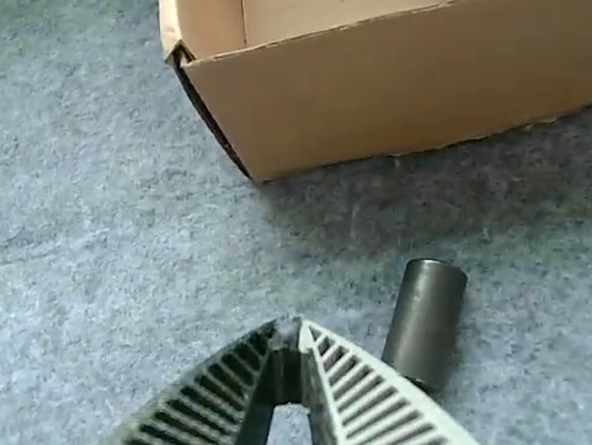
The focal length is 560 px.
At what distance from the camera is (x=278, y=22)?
20.4 cm

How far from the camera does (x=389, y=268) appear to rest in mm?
160

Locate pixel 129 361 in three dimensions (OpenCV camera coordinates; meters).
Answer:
(-0.048, 0.041, 0.163)

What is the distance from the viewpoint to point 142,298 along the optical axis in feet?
0.558

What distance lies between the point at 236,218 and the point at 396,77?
2.55 inches

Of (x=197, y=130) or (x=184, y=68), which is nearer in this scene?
(x=184, y=68)

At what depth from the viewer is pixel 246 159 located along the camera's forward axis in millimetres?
170

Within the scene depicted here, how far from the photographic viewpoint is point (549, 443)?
0.137m

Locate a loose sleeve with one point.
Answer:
[426,318]

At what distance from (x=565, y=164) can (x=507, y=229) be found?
0.090ft

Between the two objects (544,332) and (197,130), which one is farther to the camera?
(197,130)

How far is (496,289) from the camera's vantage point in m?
0.153

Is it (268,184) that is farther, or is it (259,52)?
(268,184)

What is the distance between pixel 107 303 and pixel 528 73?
139 millimetres

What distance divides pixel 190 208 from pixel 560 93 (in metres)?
0.118

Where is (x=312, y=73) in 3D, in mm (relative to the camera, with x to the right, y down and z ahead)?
(4, -37, 140)

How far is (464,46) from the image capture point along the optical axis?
0.460ft

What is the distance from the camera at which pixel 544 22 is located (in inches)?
5.41
